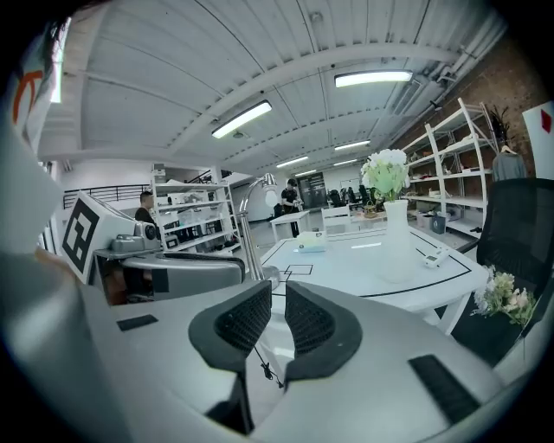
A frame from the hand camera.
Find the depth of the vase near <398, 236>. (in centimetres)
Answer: about 24 cm
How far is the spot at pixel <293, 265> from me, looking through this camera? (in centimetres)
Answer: about 49 cm
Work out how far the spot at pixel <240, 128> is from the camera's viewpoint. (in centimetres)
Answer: about 254 cm
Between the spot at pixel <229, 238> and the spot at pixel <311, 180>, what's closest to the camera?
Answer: the spot at pixel <229, 238>
